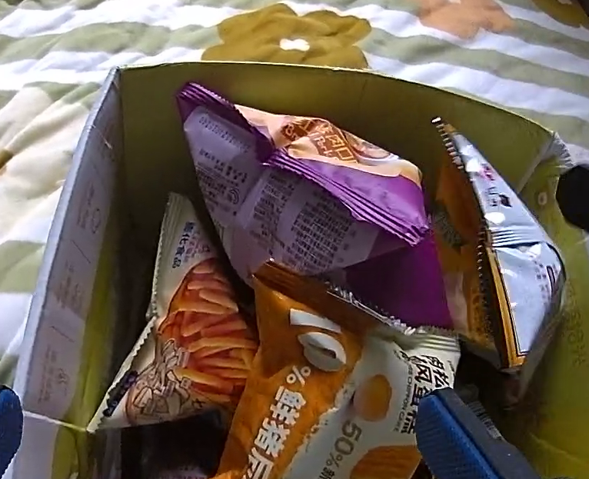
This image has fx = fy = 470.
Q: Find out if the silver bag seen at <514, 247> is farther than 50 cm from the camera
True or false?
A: False
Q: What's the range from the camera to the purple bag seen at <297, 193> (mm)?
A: The camera is 168 mm from the purple bag seen at <297, 193>.
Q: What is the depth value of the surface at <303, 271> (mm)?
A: Estimated at 164 mm.
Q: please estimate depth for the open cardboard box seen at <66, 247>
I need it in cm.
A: Maybe 16 cm.
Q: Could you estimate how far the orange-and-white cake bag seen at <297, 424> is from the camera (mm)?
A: It's 146 mm away.
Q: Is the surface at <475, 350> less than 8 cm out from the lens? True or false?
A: False
